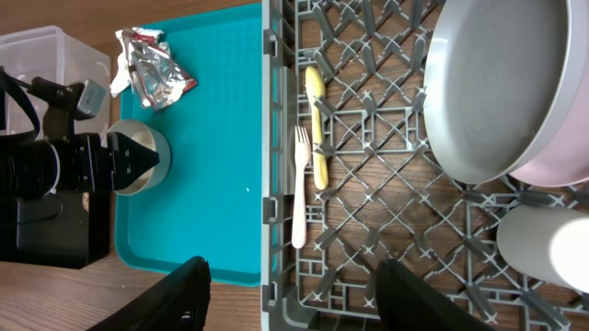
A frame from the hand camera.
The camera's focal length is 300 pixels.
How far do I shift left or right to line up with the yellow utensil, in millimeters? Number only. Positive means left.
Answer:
-26
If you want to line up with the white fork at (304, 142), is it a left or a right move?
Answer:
right
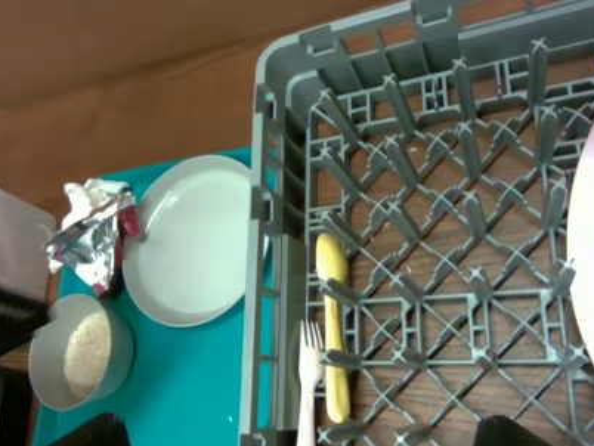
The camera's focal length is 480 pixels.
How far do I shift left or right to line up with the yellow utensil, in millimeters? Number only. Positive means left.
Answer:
-25
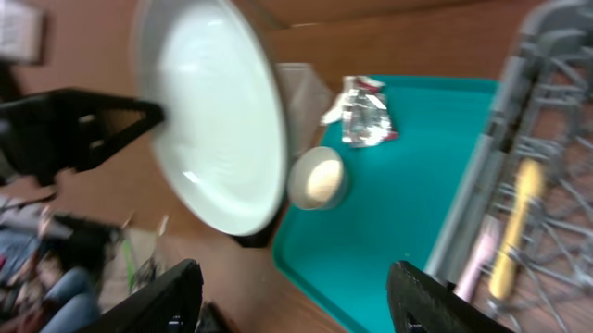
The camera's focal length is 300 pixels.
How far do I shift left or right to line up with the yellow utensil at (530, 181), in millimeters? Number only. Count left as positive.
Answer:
-259
